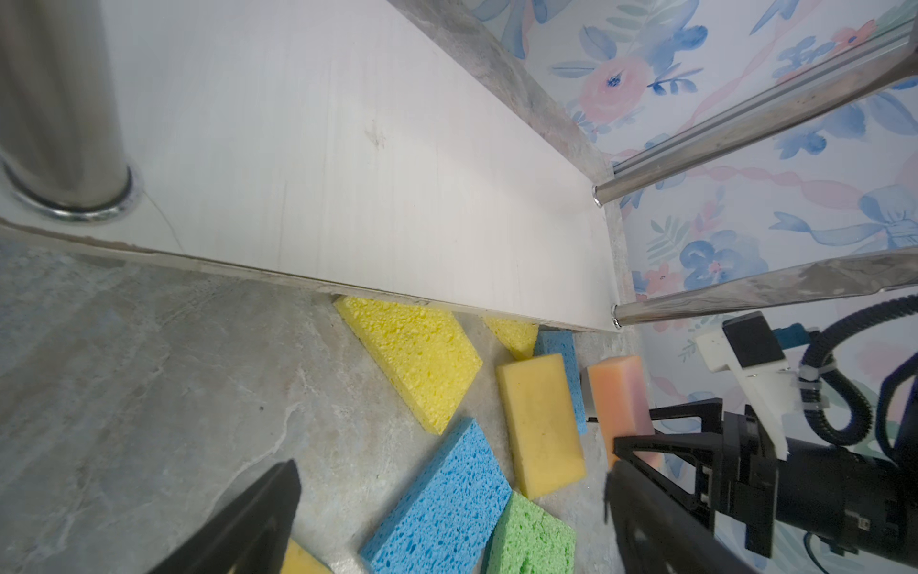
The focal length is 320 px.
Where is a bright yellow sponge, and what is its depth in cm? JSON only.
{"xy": [416, 341], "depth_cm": 24.4}
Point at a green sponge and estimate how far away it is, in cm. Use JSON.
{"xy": [530, 545], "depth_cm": 28.3}
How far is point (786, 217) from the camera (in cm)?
58.8
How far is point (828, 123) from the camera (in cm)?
56.6
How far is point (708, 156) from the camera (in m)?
0.36
